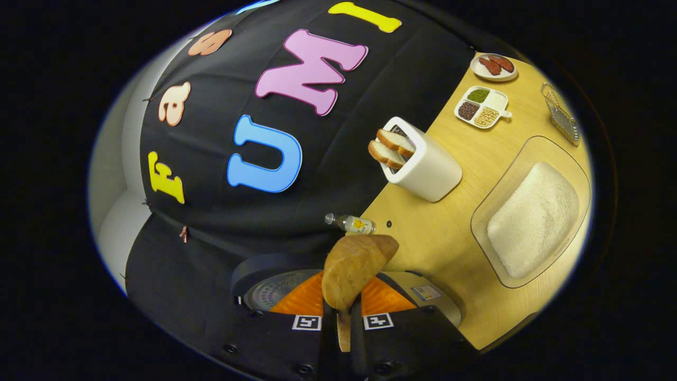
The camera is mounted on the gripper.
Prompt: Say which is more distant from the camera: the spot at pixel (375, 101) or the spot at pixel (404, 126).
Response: The spot at pixel (375, 101)

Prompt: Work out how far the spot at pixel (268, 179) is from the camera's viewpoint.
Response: 61.0 cm

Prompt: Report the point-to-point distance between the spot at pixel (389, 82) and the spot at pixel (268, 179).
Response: 60.5 cm

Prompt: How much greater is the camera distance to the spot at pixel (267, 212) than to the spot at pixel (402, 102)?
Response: 16.4 cm

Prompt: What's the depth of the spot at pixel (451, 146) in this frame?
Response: 39.2 cm

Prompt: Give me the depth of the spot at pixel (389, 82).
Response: 44.3 cm

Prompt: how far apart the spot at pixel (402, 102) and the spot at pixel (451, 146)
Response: 25.7 cm

